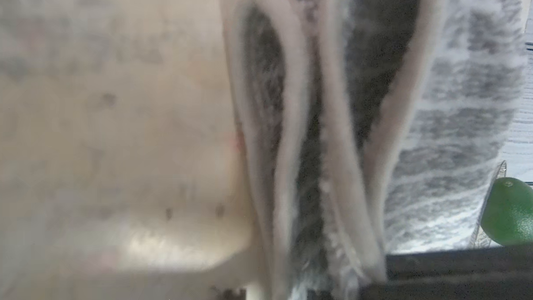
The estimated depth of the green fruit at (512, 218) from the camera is 32 centimeters.
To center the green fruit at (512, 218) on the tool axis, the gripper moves 27 centimeters to the right and 14 centimeters down.
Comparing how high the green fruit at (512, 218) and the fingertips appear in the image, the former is higher.
